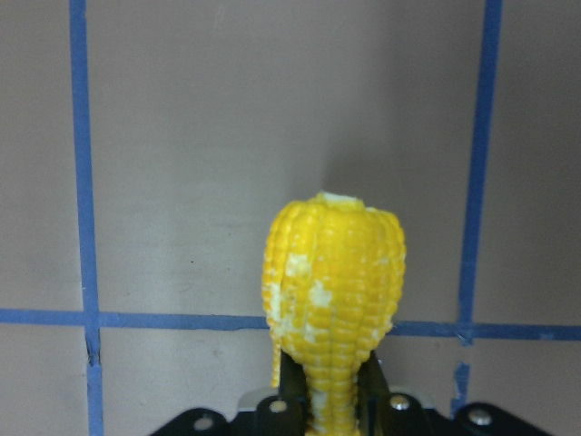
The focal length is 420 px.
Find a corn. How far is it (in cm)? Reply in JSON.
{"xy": [333, 267], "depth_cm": 15.5}
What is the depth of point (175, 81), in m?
0.255
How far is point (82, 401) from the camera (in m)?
0.283
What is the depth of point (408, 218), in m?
0.269
